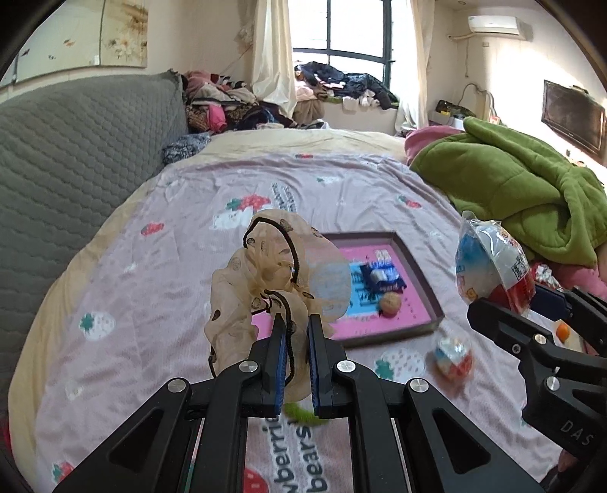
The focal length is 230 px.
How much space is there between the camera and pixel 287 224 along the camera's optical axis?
124 mm

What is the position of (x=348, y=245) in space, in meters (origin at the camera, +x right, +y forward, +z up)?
(0.097, 0.461, 0.030)

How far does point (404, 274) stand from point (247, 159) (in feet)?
2.296

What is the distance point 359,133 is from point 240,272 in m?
1.581

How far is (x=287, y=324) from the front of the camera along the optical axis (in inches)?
4.20

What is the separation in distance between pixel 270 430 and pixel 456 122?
3.171m

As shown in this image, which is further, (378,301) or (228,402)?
(378,301)

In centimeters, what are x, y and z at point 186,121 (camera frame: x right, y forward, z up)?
(-81.0, 132.3, 99.6)

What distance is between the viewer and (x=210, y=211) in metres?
0.558

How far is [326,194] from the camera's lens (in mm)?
627

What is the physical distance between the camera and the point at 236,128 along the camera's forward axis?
1.542m

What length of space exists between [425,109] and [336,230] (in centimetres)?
269.1

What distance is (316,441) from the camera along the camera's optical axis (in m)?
0.204

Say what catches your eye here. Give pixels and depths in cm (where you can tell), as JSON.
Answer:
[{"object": "shallow box", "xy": [419, 275], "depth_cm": 37.7}, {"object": "small round ball", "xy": [391, 303], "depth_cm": 33.0}, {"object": "small wrapped egg", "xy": [453, 357], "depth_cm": 23.2}, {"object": "blue snack packet", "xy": [381, 279], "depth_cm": 36.3}, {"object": "sheer beige drawstring pouch", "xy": [266, 281], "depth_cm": 12.3}, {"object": "grey headboard", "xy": [76, 159]}]

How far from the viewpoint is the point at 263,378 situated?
7.6 cm

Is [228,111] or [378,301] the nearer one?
[378,301]

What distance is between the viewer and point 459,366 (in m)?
0.222

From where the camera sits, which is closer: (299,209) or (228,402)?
(228,402)
